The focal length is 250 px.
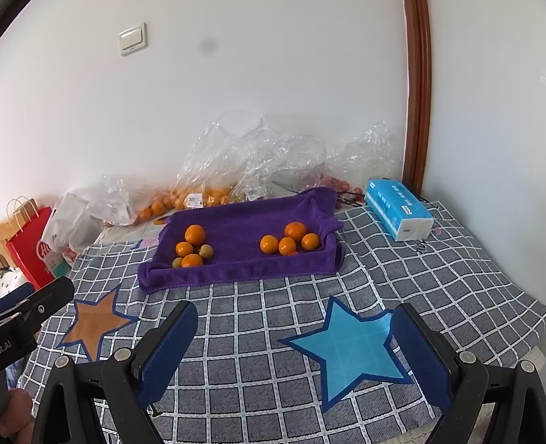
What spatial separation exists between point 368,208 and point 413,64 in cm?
46.0

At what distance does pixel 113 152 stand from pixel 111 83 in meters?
0.220

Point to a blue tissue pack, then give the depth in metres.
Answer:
(400,209), 0.416 metres

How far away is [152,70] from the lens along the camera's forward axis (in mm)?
525

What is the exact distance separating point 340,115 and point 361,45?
0.226 metres

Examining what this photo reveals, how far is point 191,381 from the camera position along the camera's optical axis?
0.248 metres

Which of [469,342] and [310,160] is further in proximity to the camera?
[310,160]

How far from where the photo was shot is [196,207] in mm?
614

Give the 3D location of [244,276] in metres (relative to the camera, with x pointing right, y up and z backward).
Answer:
(-0.047, -0.088, -0.392)

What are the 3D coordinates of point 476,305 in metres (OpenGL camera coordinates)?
(0.305, -0.123, -0.262)

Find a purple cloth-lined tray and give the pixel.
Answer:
(251, 271)

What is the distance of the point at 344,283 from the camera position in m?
0.360

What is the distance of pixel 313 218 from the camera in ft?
1.632

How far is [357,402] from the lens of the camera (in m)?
0.209

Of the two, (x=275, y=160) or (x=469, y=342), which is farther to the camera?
(x=275, y=160)

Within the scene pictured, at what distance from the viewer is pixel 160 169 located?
0.673 m

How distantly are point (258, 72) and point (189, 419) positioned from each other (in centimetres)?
71.2

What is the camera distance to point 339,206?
1.821 ft

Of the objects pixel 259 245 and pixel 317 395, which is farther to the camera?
pixel 259 245
